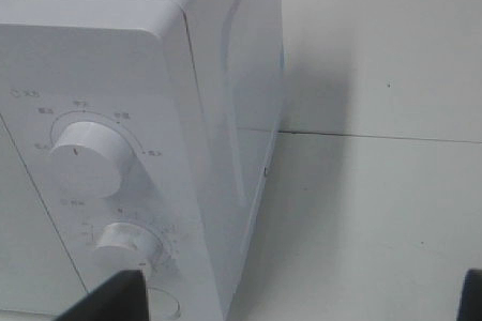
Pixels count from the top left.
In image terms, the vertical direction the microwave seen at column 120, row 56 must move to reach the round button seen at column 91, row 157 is down.
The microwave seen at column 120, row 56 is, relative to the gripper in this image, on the left.
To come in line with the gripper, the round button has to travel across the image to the right.
